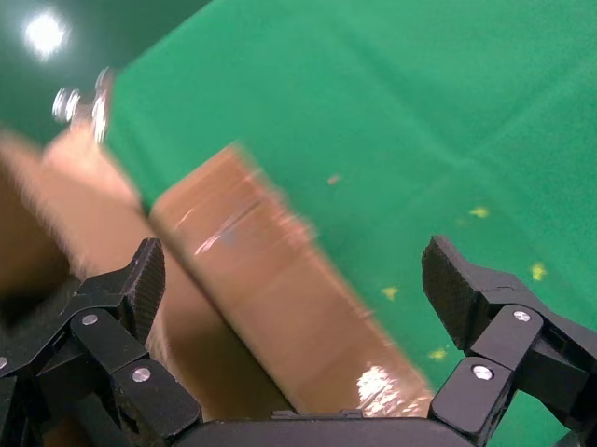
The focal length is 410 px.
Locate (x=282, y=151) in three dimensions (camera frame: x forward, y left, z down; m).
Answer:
(0.426, 0.018, -0.076)

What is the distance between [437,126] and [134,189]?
1.059 feet

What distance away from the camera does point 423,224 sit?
0.423 m

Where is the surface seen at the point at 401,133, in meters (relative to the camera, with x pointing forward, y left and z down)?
(0.431, -0.106, -0.093)

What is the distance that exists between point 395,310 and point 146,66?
36.8 centimetres

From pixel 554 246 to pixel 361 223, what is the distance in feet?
0.635

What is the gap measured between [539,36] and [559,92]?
0.063m

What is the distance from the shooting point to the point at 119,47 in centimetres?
42.9

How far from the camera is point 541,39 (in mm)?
444

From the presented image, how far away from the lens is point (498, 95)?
0.438 m

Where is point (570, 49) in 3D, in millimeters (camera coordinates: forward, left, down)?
(444, -281, -181)

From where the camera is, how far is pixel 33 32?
0.427m

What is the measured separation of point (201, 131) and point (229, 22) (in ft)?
0.406

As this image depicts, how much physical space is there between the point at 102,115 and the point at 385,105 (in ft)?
0.993

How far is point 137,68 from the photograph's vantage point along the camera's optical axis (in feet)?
1.406

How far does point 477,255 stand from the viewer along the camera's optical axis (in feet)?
1.384

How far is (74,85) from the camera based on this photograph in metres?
0.425

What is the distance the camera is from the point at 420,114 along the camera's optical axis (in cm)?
43.3
